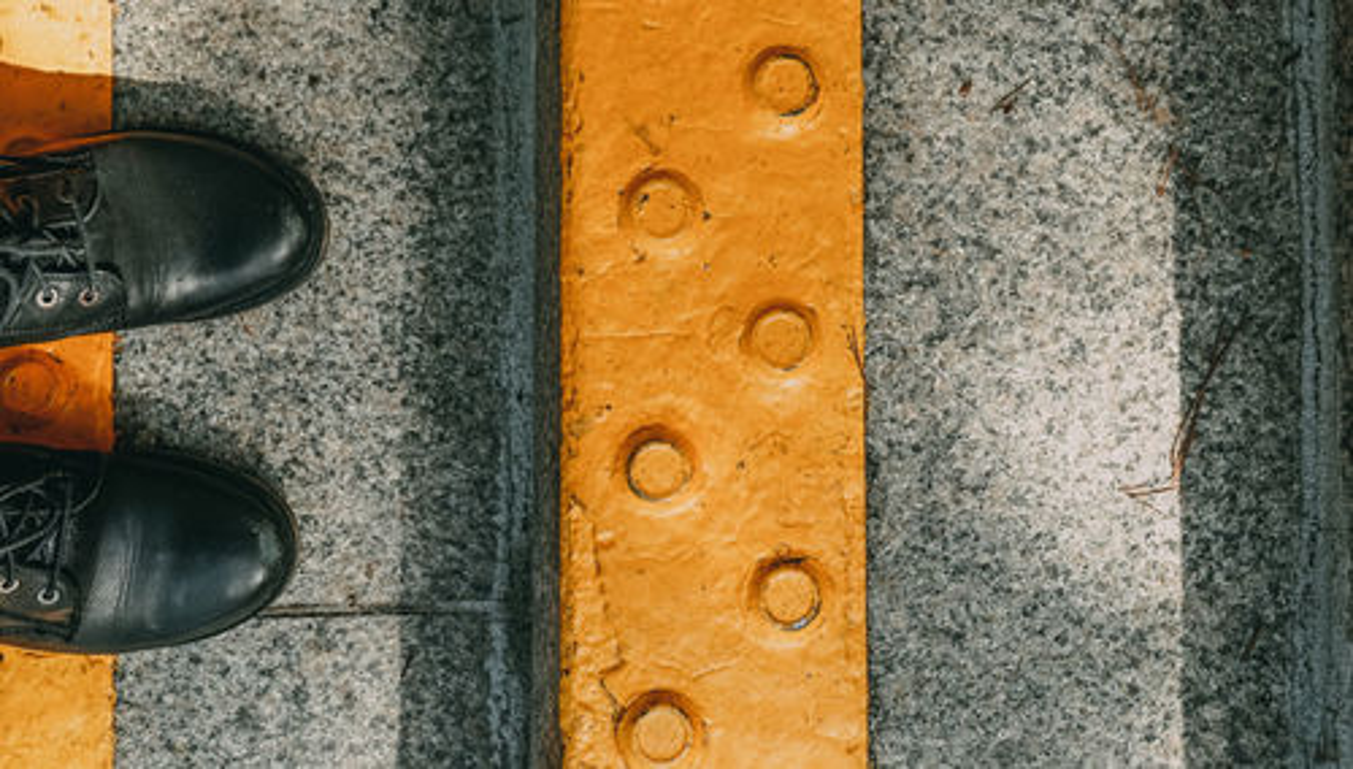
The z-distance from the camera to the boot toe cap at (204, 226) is 591 millimetres.
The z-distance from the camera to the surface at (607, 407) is 516 millimetres.
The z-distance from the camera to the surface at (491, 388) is 618 millimetres.
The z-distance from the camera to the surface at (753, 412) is 518 millimetres.
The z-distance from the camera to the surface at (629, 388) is 516 millimetres.
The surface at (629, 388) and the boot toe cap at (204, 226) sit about 228 millimetres from each other.
